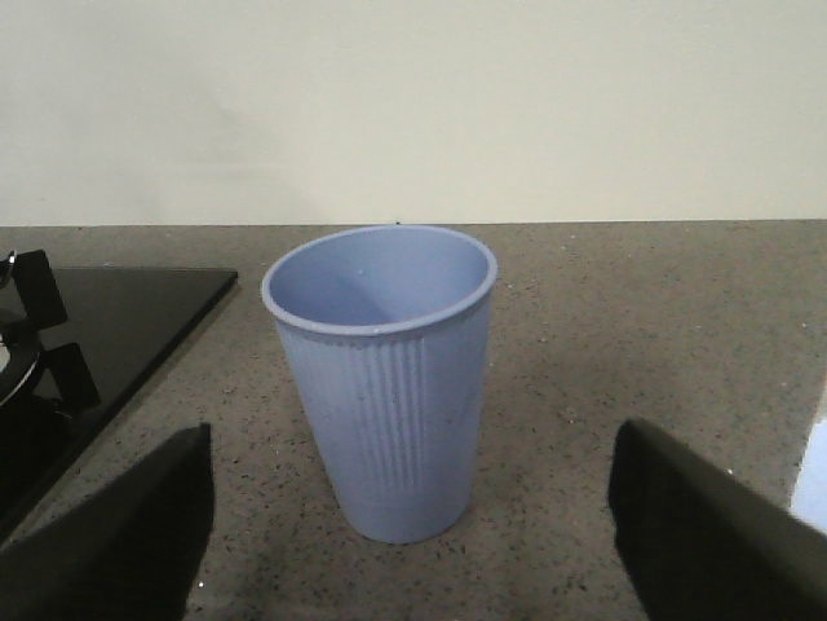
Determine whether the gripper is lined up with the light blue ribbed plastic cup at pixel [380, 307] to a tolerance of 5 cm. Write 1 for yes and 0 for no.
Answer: 1
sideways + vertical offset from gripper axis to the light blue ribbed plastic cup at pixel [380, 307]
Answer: 1.4 cm left, 2.7 cm down
